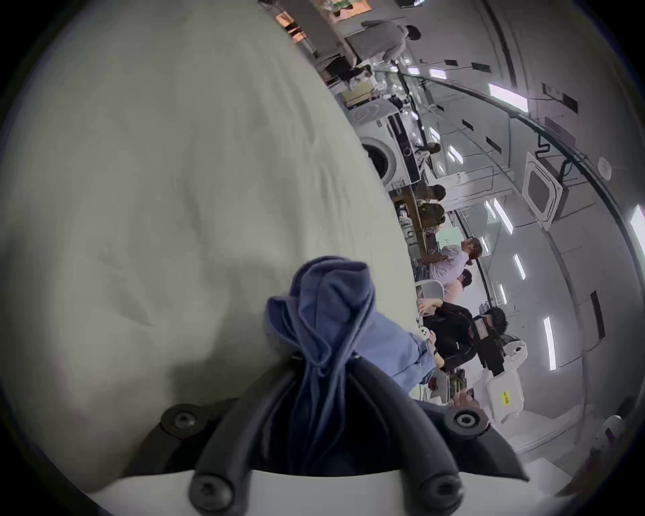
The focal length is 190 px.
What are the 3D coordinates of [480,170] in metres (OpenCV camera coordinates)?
(5.720, -3.203, 4.898)

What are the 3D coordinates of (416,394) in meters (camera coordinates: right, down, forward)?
(0.350, 0.510, 0.546)

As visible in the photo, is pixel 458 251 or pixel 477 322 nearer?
pixel 477 322

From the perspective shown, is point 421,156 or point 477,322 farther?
point 421,156

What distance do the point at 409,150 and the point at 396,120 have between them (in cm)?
24.1

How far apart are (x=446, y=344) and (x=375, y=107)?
1751 millimetres

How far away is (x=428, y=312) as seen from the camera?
1.293 meters

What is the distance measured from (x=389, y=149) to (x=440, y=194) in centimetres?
149.6

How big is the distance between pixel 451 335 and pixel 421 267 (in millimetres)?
701

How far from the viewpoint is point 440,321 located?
121.5cm

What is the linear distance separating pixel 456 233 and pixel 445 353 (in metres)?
5.488

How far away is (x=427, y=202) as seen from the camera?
1.677 metres

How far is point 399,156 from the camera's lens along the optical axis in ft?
3.780

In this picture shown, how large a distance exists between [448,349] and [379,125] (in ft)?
5.203

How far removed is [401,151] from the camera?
111.3cm

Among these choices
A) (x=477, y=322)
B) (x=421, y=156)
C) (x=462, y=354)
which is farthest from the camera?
(x=421, y=156)

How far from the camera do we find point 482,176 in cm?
480.3

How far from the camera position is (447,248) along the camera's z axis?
152.2 cm

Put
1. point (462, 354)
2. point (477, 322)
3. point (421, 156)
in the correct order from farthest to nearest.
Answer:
point (421, 156), point (462, 354), point (477, 322)

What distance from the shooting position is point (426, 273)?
158.6 centimetres

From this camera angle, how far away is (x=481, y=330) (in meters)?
0.260

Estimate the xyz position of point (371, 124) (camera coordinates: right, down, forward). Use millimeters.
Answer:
(308, -847, 991)
